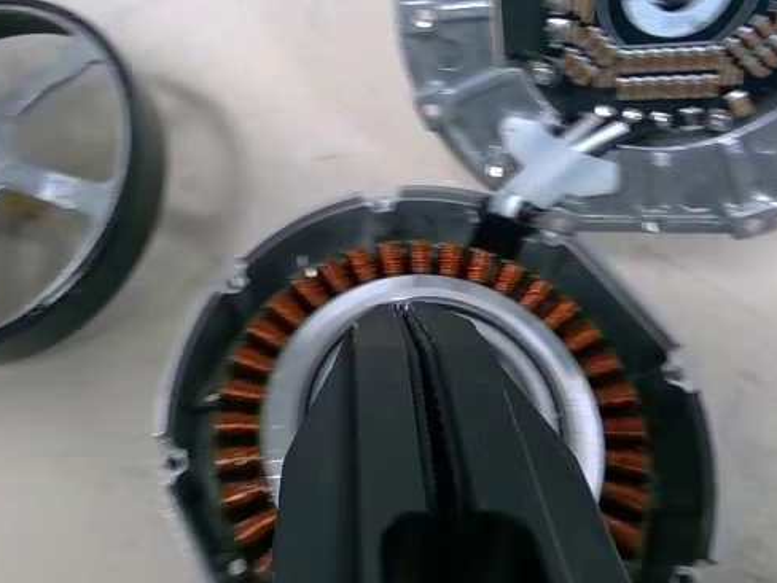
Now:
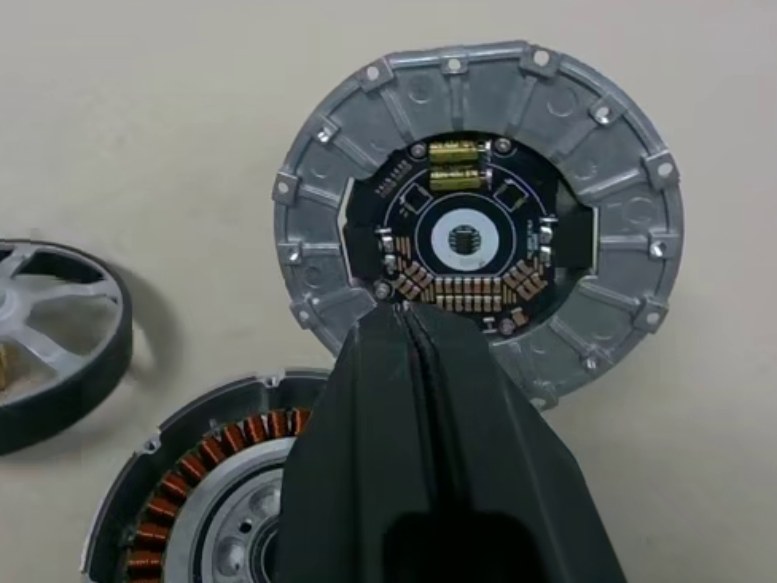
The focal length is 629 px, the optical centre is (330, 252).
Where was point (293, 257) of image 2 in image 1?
[421, 22]
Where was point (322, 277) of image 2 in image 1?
[460, 55]
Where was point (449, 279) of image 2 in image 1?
[644, 52]
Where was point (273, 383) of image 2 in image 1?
[384, 206]
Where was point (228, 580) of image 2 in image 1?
hidden
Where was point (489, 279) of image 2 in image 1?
[706, 49]
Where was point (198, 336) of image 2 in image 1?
[272, 164]
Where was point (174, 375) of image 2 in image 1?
[246, 209]
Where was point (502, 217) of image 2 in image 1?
out of view
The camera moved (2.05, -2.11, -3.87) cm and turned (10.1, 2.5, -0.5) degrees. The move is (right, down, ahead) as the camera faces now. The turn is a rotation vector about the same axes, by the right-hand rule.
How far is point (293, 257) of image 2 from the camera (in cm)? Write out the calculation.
Same point in image 1: (421, 22)
Lens distortion: small
With the camera's turn undone = (421, 22) rotated by (-10.1, -2.5, 0.5) degrees = (391, 143)
Disparity in y = 143 - 257 = -114 px
Pixels from centre = 143 - 252 = -109 px
Depth = (focal length * move down - pixels from centre * move ahead) / disparity = (629 * (-2.11) - (-109) * (-3.87)) / (-114) = (-1327.19 - 421.83) / (-114) = -1749.02 / (-114) = 15.3 cm
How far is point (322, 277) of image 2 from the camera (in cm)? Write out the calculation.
Same point in image 1: (460, 55)
Lens distortion: small
With the camera's turn undone = (460, 55) rotated by (-10.1, -2.5, 0.5) degrees = (428, 174)
Disparity in x = 428 - 322 = 106 px
Pixels from centre = 428 - 330 = 98 px
Depth = (focal length * move right - pixels from centre * move ahead) / disparity = (629 * 2.05 - 98 * (-3.87)) / 106 = (1289.45 - (-379.26)) / 106 = 1668.71 / 106 = 15.7 cm
